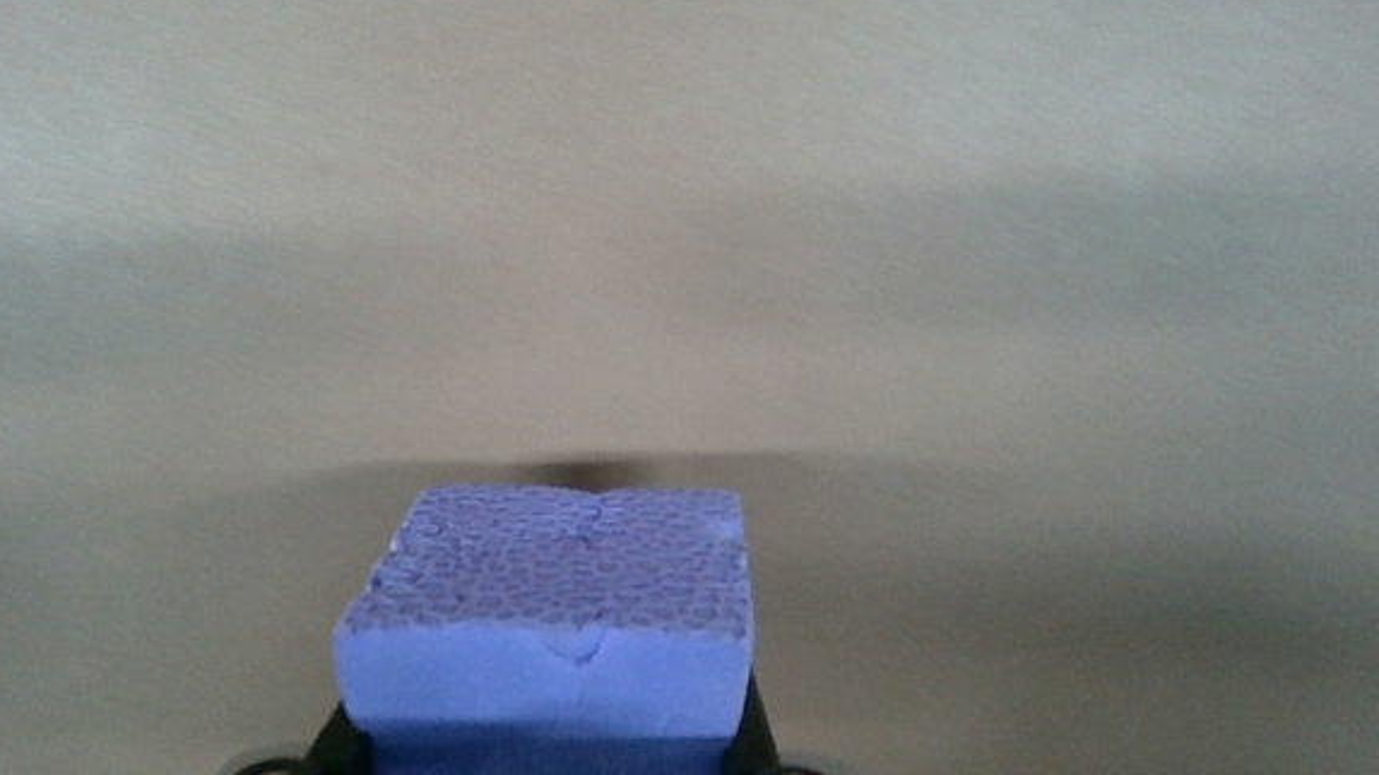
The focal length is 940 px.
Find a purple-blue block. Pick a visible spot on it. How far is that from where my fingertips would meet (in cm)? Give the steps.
Where the fingertips would meet: pixel (557, 733), depth ≈ 16.4 cm
Purple-blue block: pixel (547, 641), depth ≈ 11.9 cm
Forward = object depth - fingertip depth = 11.9 - 16.4 = -4.5 cm
Right of the fingertips ≈ 0.2 cm
Down from the fingertips ≈ -2.9 cm
Straight-line distance = sqrt(forward^2 + right^2 + down^2) = sqrt((-4.5)^2 + 0.2^2 + (-2.9)^2) = 5.4 cm
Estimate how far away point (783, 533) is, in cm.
21.5
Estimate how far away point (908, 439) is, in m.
0.211
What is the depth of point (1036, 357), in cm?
20.8
